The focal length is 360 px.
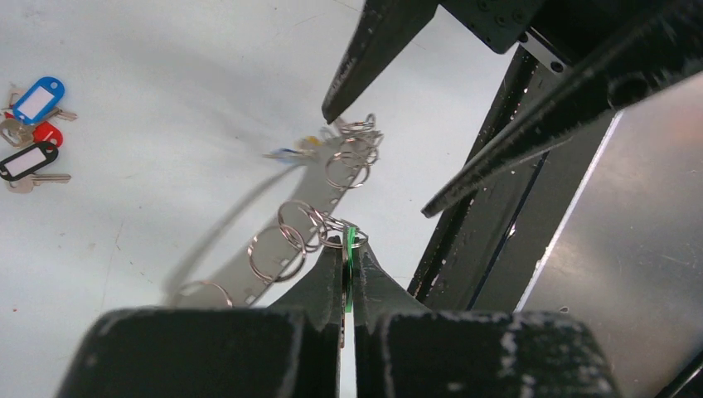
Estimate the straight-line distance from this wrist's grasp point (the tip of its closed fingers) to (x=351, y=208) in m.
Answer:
0.238

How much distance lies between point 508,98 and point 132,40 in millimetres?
382

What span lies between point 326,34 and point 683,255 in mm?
542

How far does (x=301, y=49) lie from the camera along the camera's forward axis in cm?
34.6

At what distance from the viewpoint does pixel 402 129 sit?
1.244 feet

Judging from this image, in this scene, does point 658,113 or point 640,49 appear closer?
point 640,49

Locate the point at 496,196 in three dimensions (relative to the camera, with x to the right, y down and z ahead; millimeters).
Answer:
(163, -4, 409)

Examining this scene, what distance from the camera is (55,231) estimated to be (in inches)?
13.51

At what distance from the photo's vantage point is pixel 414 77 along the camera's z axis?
370 mm

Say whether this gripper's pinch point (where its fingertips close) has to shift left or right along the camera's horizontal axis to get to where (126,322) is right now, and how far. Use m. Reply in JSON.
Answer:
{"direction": "left", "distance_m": 0.020}

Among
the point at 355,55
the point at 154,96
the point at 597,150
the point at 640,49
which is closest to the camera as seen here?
the point at 640,49

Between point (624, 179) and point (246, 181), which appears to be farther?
point (624, 179)

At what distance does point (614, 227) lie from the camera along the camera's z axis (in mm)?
447

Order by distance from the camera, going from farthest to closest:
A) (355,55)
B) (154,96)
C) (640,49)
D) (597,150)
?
(597,150) → (154,96) → (355,55) → (640,49)

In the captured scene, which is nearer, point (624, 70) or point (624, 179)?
point (624, 70)

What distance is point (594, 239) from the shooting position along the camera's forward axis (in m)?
0.445

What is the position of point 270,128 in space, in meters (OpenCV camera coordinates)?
(-0.083, -0.071, 0.356)

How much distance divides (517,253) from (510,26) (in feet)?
1.116

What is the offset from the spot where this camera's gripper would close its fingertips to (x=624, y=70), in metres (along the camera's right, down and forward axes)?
(0.077, -0.055, -0.051)

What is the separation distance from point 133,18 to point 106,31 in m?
0.026

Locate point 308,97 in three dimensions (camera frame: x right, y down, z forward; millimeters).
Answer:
(-45, -102, 356)

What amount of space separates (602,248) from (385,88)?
0.344 m

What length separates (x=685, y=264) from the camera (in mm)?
479

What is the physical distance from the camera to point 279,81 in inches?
13.73

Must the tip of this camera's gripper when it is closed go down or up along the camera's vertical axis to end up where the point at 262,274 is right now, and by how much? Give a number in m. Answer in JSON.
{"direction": "down", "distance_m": 0.061}

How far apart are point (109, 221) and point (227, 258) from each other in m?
0.118

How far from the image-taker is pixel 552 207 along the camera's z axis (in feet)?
1.385
